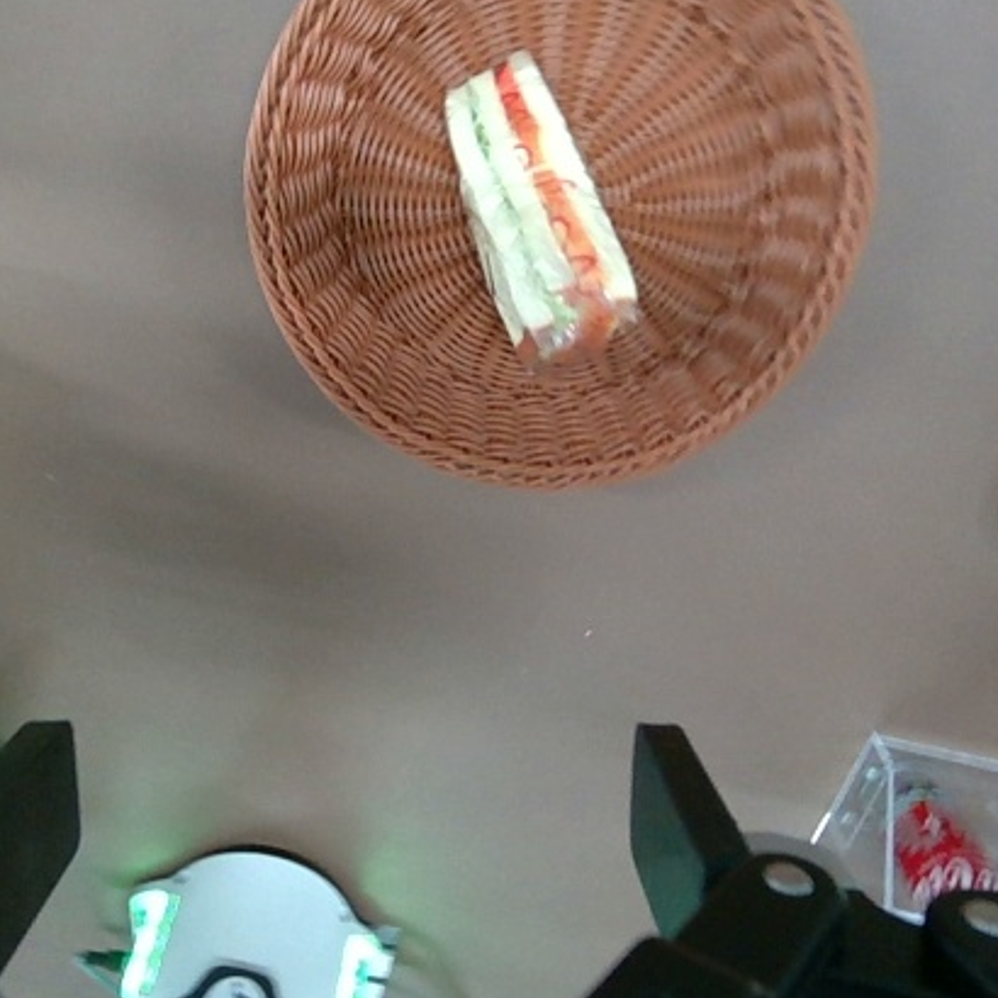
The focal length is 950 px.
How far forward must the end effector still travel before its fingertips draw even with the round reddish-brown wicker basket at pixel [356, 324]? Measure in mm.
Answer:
353
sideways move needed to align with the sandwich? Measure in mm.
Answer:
60 right
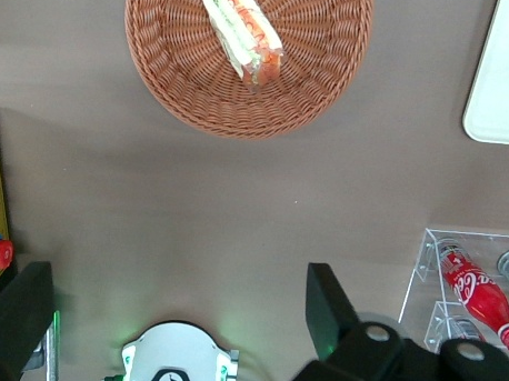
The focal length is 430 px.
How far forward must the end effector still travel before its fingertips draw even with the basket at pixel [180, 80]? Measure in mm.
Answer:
422
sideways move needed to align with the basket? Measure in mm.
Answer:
31 left
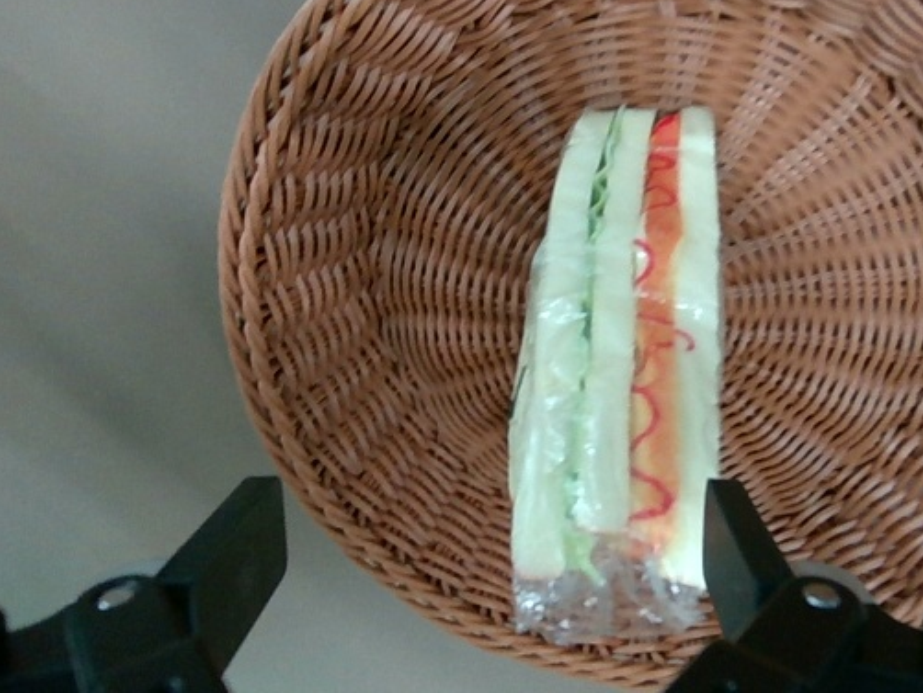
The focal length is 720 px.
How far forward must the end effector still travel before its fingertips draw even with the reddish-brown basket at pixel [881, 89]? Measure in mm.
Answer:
92
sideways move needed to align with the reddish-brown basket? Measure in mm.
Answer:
123 right
